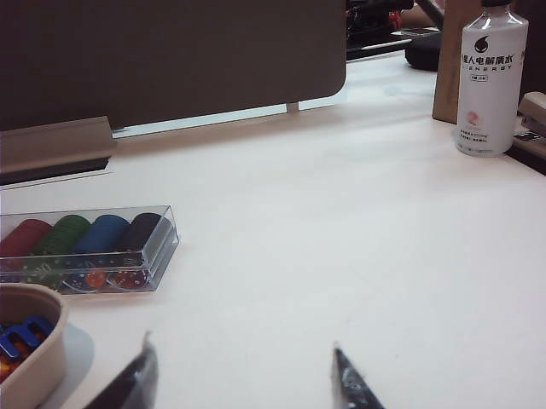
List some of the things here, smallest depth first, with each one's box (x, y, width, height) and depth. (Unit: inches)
- beige bowl: [0, 284, 67, 125], 9.0 in
- blue poker chip stack: [64, 215, 66, 77], 14.0 in
- green poker chip stack: [24, 215, 66, 74], 14.2 in
- red poker chip stack: [0, 219, 52, 51], 14.3 in
- clear water bottle: [456, 0, 72, 157], 16.8 in
- brown cardboard box: [433, 0, 48, 124], 21.1 in
- black desk divider panel: [0, 0, 346, 130], 24.9 in

